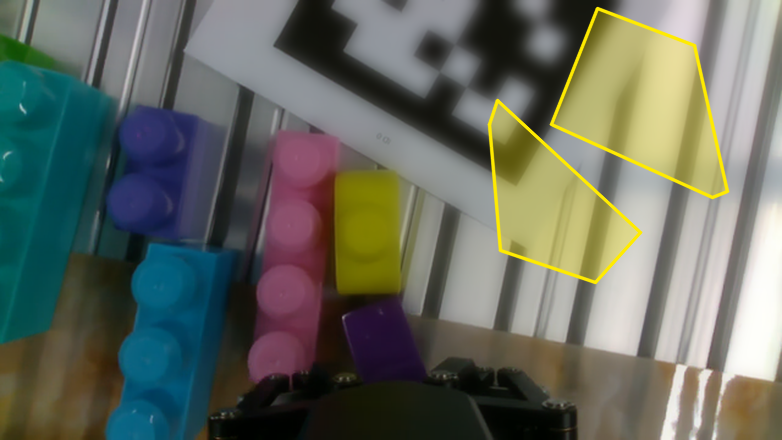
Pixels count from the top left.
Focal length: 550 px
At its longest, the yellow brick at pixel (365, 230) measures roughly 6.0 cm.
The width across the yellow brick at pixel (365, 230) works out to 3.0 cm.
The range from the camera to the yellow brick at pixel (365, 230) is 24.4 cm.
